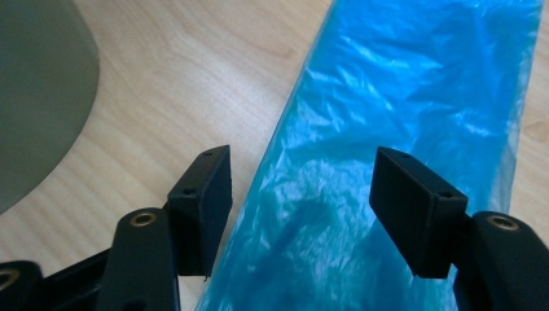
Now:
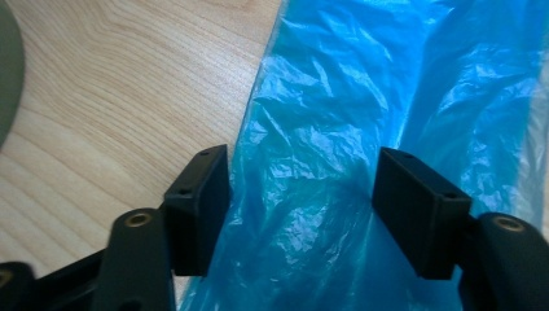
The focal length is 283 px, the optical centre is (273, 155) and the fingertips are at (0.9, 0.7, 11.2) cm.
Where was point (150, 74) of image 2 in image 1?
[203, 100]
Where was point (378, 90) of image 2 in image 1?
[380, 133]
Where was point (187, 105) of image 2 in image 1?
[231, 130]
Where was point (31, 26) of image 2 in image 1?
[107, 48]
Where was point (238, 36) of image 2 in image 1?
[278, 78]
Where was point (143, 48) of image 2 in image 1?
[198, 77]
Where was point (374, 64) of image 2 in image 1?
[378, 113]
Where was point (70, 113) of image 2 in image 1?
[132, 124]
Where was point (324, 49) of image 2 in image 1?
[337, 97]
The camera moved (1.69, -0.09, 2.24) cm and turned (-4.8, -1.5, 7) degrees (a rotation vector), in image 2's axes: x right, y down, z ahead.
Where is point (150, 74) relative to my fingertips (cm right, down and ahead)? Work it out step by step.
In image 1: (203, 100)
Lens distortion: small
Corrected for the turn = (203, 100) rotated by (4.8, 1.5, -7) degrees = (202, 84)
Disparity in x = 202 - 150 = 52 px
Pixels from centre = 202 - 273 = -71 px
Depth = (focal length × move right - pixels from centre × move ahead) / disparity = (283 × 1.69 - (-71) × 2.24) / 52 = (478.27 - (-159.04)) / 52 = 637.31 / 52 = 12.3 cm
Right of the camera = (x - centre x) × depth / focal length = (150 - 273) × 12.3 / 283 = -5.3 cm
Down from the camera = (y - centre y) × depth / focal length = (74 - 155) × 12.3 / 283 = -3.5 cm
Offset = (right, down, depth) - fingertips = (-5.3, -3.5, 12.3) - (0.9, 0.7, 11.2) = (-6.2, -4.2, 1.1) cm
Between the fingers? no
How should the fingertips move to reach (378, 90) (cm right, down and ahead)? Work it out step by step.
In image 1: (380, 133)
Lens distortion: small
Corrected for the turn = (380, 133) rotated by (4.8, 1.5, -7) degrees = (385, 95)
Disparity in x = 385 - 378 = 7 px, too small to triangulate
Depth ≈ 10.2 cm
Right of the camera = (x - centre x) × depth / focal length = (378 - 273) × 10.2 / 283 = 3.8 cm
Down from the camera = (y - centre y) × depth / focal length = (90 - 155) × 10.2 / 283 = -2.3 cm
Offset = (right, down, depth) - fingertips = (3.8, -2.3, 10.2) - (0.9, 0.7, 11.2) = (2.9, -3.0, -1.0) cm
Between the fingers? no
